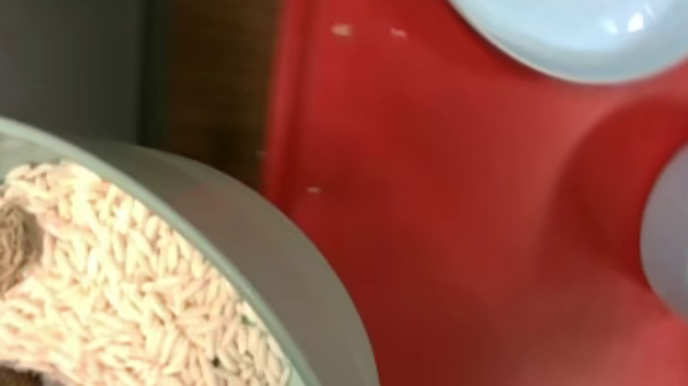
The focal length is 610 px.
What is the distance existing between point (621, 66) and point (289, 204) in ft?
0.507

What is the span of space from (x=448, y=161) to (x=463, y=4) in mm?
64

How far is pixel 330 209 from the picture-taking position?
255 millimetres

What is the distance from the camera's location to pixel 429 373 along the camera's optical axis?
0.920ft

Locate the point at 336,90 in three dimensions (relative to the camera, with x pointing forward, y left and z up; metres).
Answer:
(0.247, 0.003, 0.040)

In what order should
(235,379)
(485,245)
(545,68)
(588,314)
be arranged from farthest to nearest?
(588,314)
(485,245)
(545,68)
(235,379)

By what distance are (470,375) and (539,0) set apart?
173 mm

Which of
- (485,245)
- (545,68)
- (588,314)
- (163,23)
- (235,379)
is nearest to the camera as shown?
(235,379)

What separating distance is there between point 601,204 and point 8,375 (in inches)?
10.01

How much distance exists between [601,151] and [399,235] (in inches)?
4.16

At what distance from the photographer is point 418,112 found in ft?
0.843

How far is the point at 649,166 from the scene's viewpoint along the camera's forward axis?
0.952 ft

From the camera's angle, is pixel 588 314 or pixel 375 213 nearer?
pixel 375 213

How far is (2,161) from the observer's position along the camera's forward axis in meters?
0.122

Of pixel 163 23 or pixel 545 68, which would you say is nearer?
pixel 163 23

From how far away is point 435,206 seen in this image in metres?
0.266

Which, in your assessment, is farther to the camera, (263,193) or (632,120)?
(632,120)

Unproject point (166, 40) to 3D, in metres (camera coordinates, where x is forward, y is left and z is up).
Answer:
(0.230, 0.064, 0.055)

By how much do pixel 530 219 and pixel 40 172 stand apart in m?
0.214

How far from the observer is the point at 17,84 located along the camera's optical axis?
220mm

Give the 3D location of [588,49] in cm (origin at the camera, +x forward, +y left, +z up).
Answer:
(26.4, -10.7, 6.2)

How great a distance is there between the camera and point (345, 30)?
0.802 feet

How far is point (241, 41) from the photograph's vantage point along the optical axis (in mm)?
238
